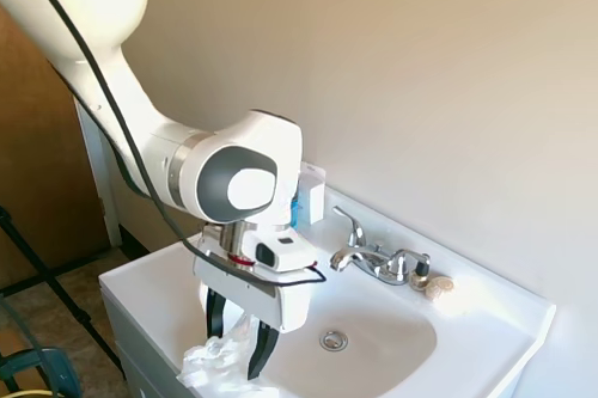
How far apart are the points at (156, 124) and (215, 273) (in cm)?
21.8
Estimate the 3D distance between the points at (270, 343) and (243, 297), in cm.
7.3
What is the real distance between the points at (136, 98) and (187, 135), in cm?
6.4
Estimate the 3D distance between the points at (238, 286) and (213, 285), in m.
0.056
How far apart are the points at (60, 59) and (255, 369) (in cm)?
42.7
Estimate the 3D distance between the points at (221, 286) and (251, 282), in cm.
6.2
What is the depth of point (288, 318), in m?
0.562
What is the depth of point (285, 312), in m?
0.559
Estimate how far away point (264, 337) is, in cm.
60.3
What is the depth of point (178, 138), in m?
0.506
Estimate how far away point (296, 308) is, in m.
0.567
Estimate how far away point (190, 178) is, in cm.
47.4
